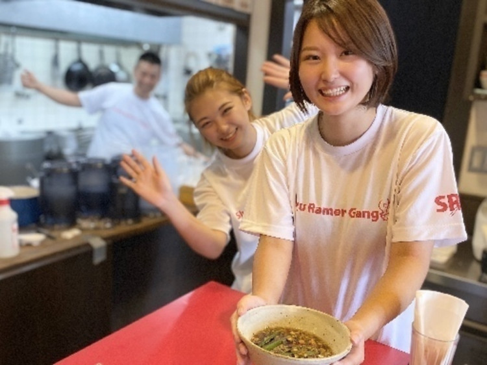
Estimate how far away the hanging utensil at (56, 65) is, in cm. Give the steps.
Edges: (55, 39), (55, 86)
True size ~ 32.8 cm
Size in pixels = 86 - 39 = 47 px
Focal length ~ 490 px
Depth = focal length * true size / size in pixels = 490 * 32.8 / 47 = 342.0 cm
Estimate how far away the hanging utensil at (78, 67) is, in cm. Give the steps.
Edges: (80, 44), (64, 84)
True size ~ 30.2 cm
Size in pixels = sqrt((80 - 64)**2 + (84 - 44)**2) = 43 px
Depth = focal length * true size / size in pixels = 490 * 30.2 / 43 = 344.1 cm
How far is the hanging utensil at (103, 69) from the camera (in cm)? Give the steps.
Edges: (100, 46), (110, 82)
True size ~ 26.4 cm
Size in pixels = sqrt((110 - 100)**2 + (82 - 46)**2) = 37 px
Depth = focal length * true size / size in pixels = 490 * 26.4 / 37 = 349.6 cm
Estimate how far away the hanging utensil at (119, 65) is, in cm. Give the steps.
Edges: (116, 48), (129, 81)
True size ~ 26.5 cm
Size in pixels = sqrt((129 - 116)**2 + (81 - 48)**2) = 35 px
Depth = focal length * true size / size in pixels = 490 * 26.5 / 35 = 371.0 cm
